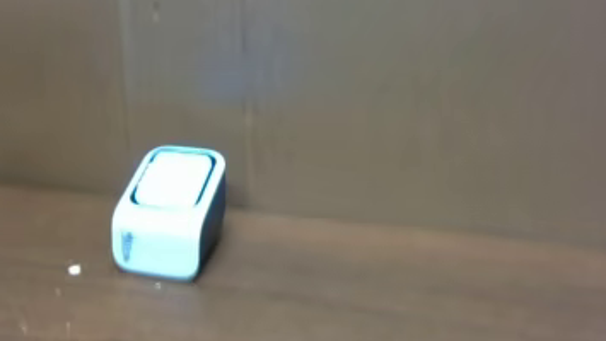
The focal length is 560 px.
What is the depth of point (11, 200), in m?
0.701
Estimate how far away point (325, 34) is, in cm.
55.8
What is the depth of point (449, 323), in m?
0.464
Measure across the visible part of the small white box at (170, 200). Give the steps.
Real size: about 13.8 cm
Edge pixels: (160, 277), (178, 147)
Size in the image = sqrt((178 - 160)^2 + (277 - 147)^2) = 131 px
